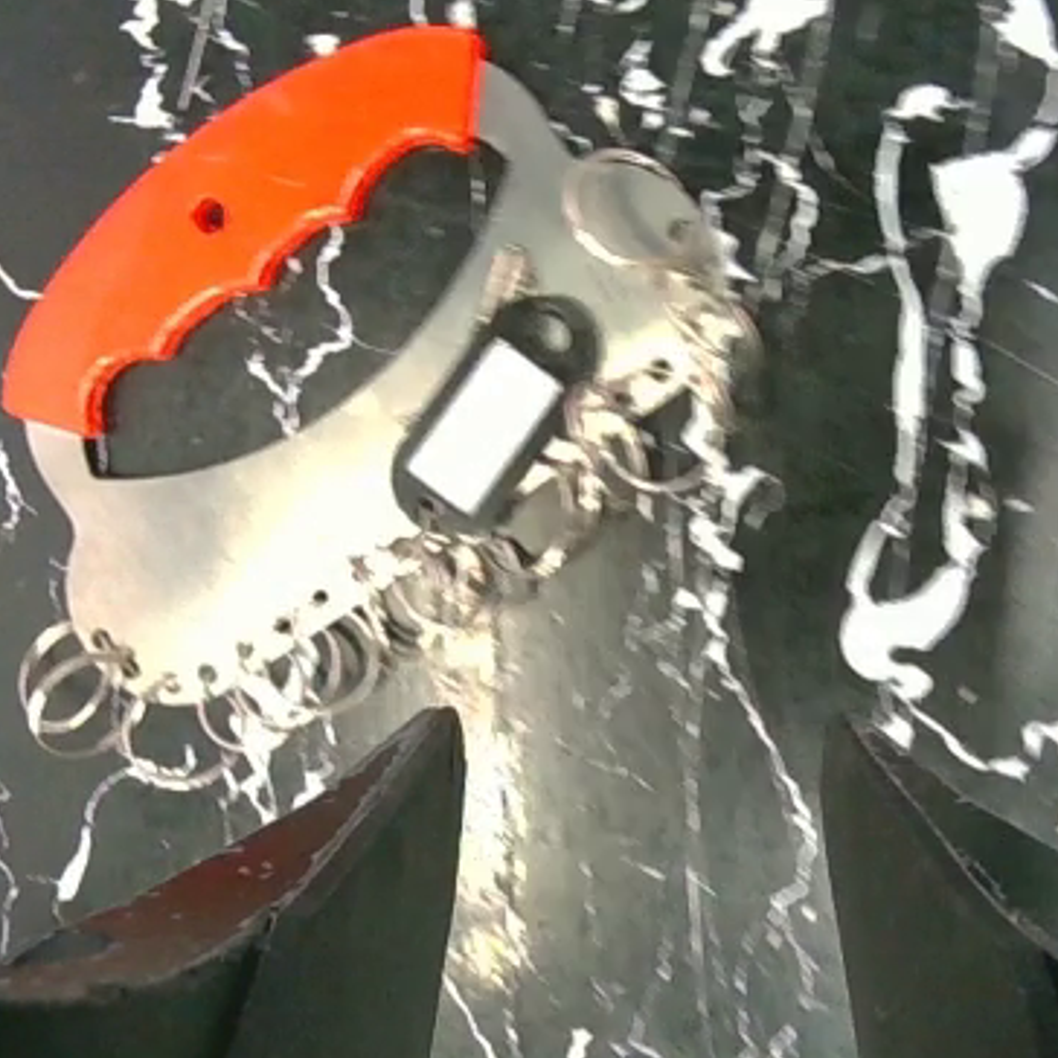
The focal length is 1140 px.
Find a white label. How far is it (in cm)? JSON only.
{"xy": [489, 420], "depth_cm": 20.9}
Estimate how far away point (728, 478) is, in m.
0.209
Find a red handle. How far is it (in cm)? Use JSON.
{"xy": [207, 225], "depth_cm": 21.5}
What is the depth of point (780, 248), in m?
0.200
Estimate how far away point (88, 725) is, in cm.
24.1
